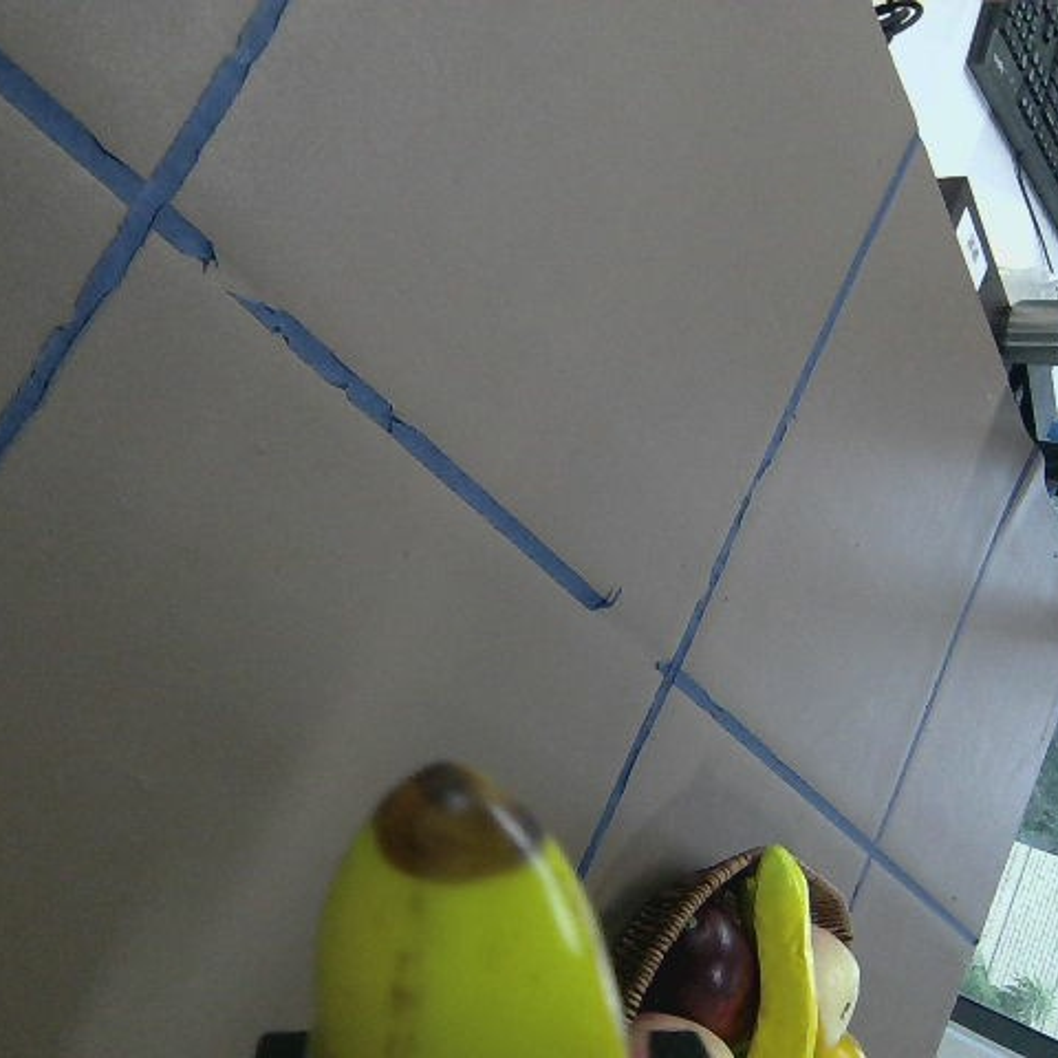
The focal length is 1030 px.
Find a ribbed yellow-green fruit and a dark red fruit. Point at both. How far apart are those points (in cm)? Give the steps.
Ribbed yellow-green fruit: pixel (459, 931), depth: about 13.1 cm
Dark red fruit: pixel (708, 979), depth: about 56.6 cm
Gap across the image: about 25.1 cm
Depth gap = 56.6 - 13.1 = 43.5 cm
Total distance = sqrt(gap across the image^2 + depth gap^2) = sqrt(25.1^2 + 43.5^2) = 50.2 cm
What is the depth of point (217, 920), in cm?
39.2
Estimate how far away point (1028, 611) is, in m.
1.023
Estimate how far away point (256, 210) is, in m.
0.349
